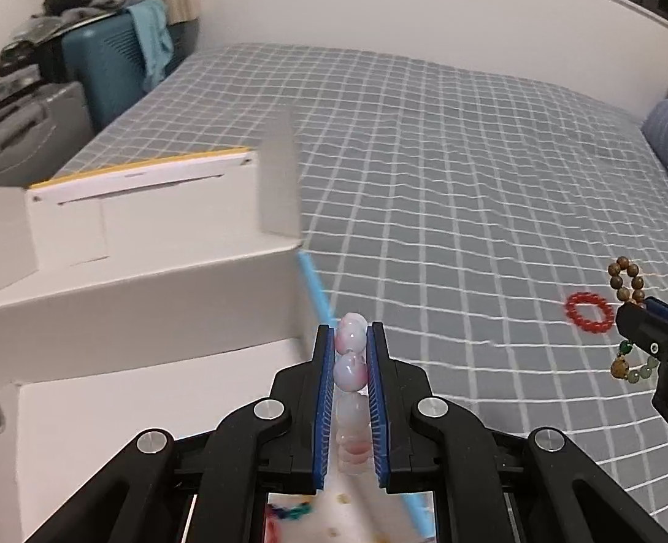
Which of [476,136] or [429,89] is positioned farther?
[429,89]

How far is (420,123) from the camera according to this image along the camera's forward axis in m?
0.780

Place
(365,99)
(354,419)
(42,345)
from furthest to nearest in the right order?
(365,99), (42,345), (354,419)

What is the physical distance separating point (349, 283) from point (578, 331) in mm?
290

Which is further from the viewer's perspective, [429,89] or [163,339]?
[429,89]

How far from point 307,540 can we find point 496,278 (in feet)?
1.213

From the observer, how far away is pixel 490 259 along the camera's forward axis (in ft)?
1.565

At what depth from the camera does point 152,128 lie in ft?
2.342

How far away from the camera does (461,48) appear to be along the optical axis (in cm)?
93.6

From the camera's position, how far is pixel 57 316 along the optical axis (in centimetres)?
24.7

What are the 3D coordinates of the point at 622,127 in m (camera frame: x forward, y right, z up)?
(0.828, 0.869, 0.422)

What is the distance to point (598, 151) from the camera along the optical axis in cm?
77.0

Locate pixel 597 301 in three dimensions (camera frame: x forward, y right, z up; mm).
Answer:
(419, 354, -46)

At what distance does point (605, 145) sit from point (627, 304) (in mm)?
920

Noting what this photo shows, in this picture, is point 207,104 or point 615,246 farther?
point 207,104

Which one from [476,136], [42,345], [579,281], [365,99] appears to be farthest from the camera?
[365,99]

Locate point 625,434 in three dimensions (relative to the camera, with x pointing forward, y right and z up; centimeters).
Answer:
(28.0, 30.2, -17.9)

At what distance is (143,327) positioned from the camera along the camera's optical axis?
11.50 inches

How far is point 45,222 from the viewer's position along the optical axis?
1.306ft

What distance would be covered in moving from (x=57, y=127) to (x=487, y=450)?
91.0 cm

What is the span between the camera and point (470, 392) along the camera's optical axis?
0.332 m

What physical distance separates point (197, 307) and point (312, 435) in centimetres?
24.9

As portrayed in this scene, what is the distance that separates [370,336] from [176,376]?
0.913 ft
